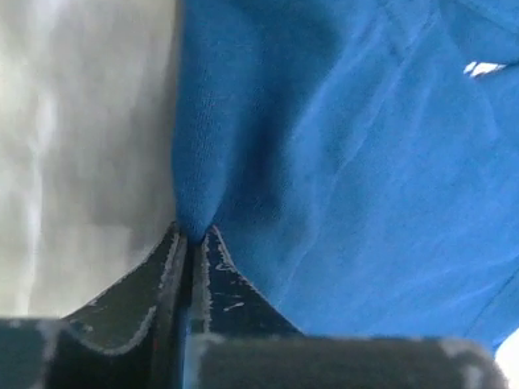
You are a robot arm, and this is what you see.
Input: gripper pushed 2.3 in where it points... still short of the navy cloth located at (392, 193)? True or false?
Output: False.
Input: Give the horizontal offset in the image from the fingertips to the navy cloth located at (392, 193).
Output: That's 72 mm right.
